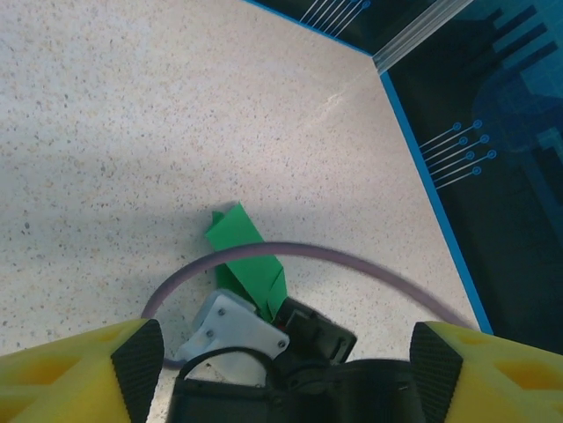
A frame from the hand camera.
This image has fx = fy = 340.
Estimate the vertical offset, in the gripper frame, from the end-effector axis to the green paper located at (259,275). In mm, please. 167 down
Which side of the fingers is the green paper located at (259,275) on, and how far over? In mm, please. 31 left
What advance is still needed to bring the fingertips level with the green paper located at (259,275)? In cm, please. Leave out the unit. 24.3
